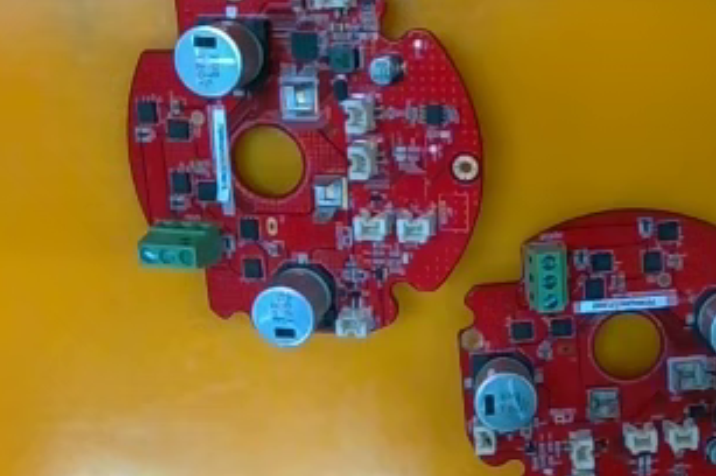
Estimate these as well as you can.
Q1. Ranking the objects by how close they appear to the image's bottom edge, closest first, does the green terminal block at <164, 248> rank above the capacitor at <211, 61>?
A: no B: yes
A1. B

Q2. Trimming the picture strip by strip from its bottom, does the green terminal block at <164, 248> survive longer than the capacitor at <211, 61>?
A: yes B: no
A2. B

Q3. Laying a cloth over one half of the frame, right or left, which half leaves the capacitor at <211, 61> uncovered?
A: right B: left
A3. A

